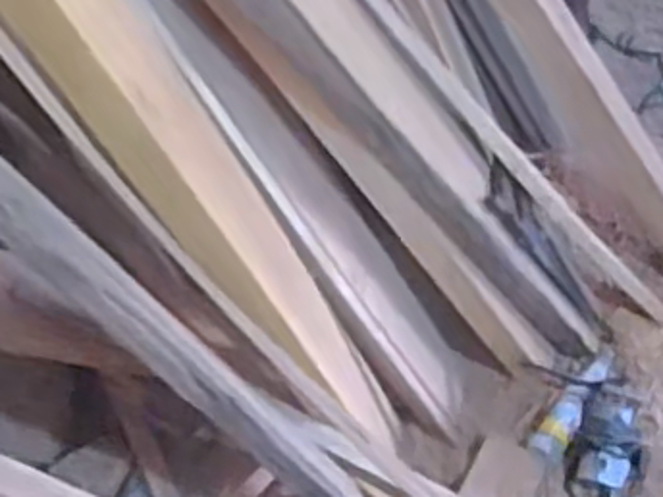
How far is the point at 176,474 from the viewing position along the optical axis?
1.73m

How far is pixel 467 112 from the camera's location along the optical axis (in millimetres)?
1521

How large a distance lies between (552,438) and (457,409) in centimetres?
17.7

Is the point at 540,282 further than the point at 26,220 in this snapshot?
Yes

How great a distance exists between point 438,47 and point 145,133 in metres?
0.49

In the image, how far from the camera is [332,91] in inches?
54.96

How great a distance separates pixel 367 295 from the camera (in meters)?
1.65

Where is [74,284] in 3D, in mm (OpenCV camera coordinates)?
(-258, 37, 1155)

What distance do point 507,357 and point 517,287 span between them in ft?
0.61

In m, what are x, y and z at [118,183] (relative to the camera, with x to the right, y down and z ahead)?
(-0.232, -0.071, 1.252)

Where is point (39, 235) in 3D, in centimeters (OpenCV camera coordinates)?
(-28.1, -1.2, 111.4)

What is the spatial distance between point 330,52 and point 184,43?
0.18m

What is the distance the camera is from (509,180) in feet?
5.20

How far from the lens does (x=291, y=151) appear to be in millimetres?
1446

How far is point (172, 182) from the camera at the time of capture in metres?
1.22

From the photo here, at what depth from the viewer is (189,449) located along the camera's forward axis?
175.4cm

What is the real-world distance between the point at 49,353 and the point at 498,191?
0.68 meters

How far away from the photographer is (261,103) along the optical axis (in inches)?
54.30

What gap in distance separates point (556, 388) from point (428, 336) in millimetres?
256

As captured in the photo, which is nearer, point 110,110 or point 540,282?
point 110,110
